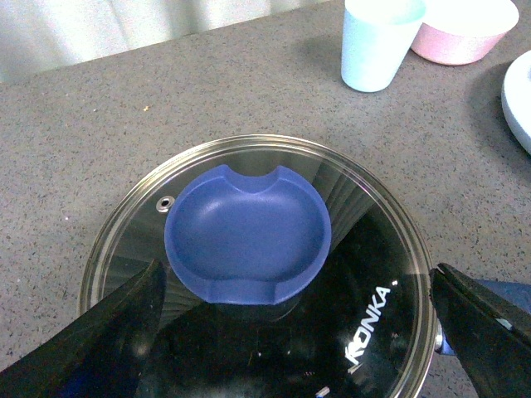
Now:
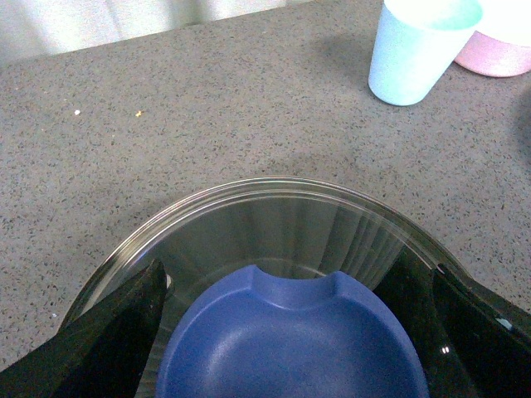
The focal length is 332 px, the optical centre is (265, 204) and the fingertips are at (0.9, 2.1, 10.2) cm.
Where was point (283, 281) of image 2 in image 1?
[247, 178]
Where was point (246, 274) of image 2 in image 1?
[220, 169]
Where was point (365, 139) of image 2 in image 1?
[338, 121]
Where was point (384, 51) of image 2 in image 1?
[348, 46]
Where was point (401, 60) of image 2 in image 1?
[362, 51]
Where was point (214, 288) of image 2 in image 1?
[199, 178]
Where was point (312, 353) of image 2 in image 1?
[264, 213]
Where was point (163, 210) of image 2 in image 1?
[167, 162]
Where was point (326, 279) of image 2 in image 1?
[273, 173]
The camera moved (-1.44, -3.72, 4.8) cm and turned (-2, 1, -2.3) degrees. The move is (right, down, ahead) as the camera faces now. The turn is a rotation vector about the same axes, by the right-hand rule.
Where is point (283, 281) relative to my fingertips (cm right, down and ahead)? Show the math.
In image 1: (247, 178)
Lens distortion: small
With the camera's turn undone = (247, 178) rotated by (2, -1, 2.3) degrees = (242, 165)
Shift in y = 165 - 281 = -116 px
Pixels from centre = 165 - 204 = -39 px
Depth = (focal length * move down - pixels from centre * move ahead) / shift = (332 * (-3.72) - (-39) * 4.8) / (-116) = (-1235.04 - (-187.2)) / (-116) = -1047.84 / (-116) = 9.0 cm
Right of the camera = (x - centre x) * depth / focal length = (283 - 265) * 9.0 / 332 = 0.5 cm
Down from the camera = (y - centre y) * depth / focal length = (281 - 204) * 9.0 / 332 = 2.1 cm
From the fingertips = (right, down, depth) - fingertips = (0.5, 2.1, 9.0) - (0.9, 2.1, 10.2) = (-0.4, 0.0, -1.2) cm
Would closing now pinch that exact spot? yes
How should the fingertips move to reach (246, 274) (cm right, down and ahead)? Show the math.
In image 1: (220, 169)
Lens distortion: small
With the camera's turn undone = (220, 169) rotated by (2, -1, 2.3) degrees = (216, 155)
Shift in y = 155 - 274 = -119 px
Pixels from centre = 155 - 204 = -49 px
Depth = (focal length * move down - pixels from centre * move ahead) / shift = (332 * (-3.72) - (-49) * 4.8) / (-119) = (-1235.04 - (-235.2)) / (-119) = -999.84 / (-119) = 8.4 cm
Right of the camera = (x - centre x) * depth / focal length = (246 - 265) * 8.4 / 332 = -0.5 cm
Down from the camera = (y - centre y) * depth / focal length = (274 - 204) * 8.4 / 332 = 1.8 cm
From the fingertips = (right, down, depth) - fingertips = (-0.5, 1.8, 8.4) - (0.9, 2.1, 10.2) = (-1.4, -0.3, -1.8) cm
Would closing now pinch that exact spot? maybe
